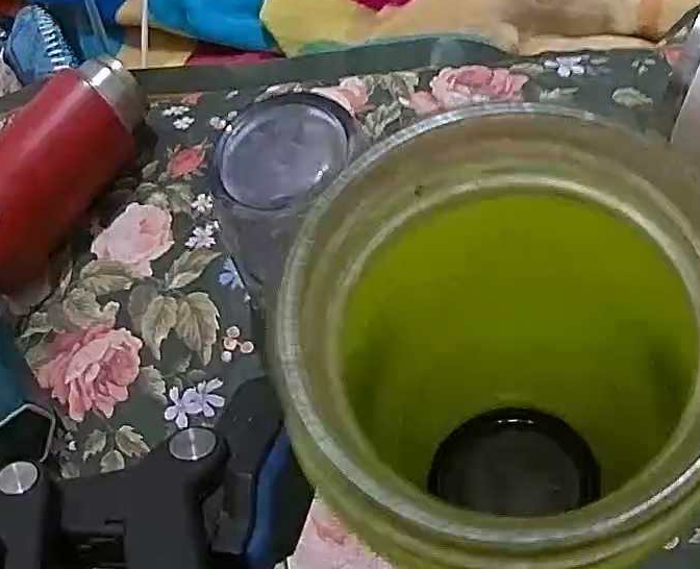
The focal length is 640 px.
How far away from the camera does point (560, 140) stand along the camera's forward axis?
0.234ft

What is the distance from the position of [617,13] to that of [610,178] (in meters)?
0.456

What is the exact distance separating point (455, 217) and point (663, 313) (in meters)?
0.030

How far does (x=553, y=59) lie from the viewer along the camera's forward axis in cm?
30.3

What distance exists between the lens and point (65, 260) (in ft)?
1.026

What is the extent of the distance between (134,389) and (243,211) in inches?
4.69

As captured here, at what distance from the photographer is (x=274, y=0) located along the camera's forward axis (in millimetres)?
489

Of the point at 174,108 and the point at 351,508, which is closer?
the point at 351,508

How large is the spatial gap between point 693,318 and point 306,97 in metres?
0.170

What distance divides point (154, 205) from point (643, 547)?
0.292 metres

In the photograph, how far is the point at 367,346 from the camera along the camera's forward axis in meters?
0.086

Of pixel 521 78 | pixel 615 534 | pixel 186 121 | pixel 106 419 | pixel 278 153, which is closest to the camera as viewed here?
pixel 615 534

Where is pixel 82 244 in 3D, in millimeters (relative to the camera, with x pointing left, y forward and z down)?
(141, 315, -14)

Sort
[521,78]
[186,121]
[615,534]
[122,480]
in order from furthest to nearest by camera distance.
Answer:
[186,121]
[521,78]
[122,480]
[615,534]

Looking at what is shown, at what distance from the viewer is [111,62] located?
0.987 ft

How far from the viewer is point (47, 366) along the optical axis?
0.938 ft

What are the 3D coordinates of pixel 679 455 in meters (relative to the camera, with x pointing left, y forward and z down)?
(-0.034, 0.062, 0.020)

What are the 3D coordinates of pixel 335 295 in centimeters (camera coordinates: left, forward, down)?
(0.2, 7.8, 0.1)

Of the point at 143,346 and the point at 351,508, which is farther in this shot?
the point at 143,346

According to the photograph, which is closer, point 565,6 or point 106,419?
point 106,419

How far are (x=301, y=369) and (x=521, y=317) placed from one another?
41mm

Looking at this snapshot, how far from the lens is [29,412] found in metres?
0.239

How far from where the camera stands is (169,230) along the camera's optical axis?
0.306 m
